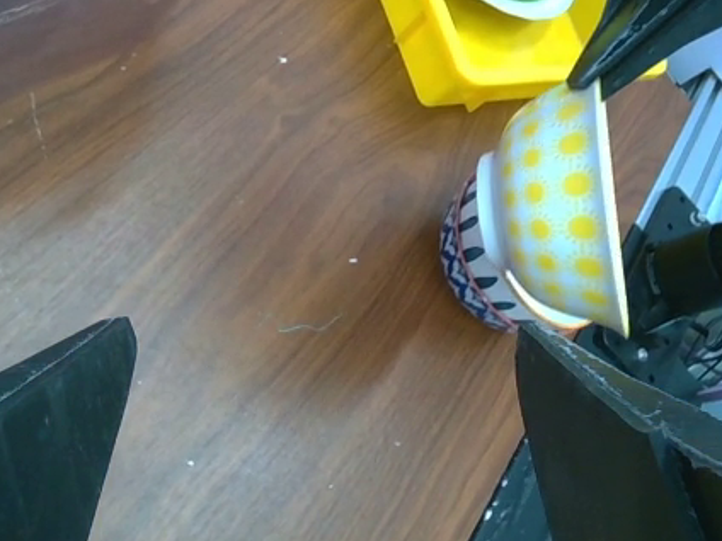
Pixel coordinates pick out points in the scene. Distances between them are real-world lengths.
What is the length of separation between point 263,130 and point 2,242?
0.161 metres

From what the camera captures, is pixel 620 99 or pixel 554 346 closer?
pixel 554 346

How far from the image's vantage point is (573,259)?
24.9cm

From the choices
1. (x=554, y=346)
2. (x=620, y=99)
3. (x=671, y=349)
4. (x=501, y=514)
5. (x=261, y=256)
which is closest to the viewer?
(x=554, y=346)

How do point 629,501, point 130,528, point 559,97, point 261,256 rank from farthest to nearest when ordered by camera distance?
1. point 261,256
2. point 130,528
3. point 559,97
4. point 629,501

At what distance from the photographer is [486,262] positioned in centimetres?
36.8

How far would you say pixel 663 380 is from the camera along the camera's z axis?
50.8cm

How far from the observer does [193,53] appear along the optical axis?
1.297 ft

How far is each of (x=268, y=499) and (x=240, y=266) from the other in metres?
0.124

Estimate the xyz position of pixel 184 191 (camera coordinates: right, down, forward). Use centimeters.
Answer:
(-9.9, -4.5, 36.9)

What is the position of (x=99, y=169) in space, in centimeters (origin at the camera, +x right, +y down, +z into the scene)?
(-13.9, -5.4, 34.8)

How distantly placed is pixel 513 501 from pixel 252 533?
169 millimetres

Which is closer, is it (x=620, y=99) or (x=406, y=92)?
(x=406, y=92)

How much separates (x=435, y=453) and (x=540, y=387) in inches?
11.32

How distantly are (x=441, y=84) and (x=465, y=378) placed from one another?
19.8cm

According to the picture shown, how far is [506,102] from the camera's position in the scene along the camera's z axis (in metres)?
0.526

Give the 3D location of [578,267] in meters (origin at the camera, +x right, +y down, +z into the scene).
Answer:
(0.081, -0.001, 0.249)

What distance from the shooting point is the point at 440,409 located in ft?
1.356

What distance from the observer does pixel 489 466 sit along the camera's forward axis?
420 mm

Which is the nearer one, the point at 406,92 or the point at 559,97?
the point at 559,97

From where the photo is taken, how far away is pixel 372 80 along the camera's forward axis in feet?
1.513

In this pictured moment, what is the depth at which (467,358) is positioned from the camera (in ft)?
1.428

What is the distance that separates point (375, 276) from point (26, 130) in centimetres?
21.3
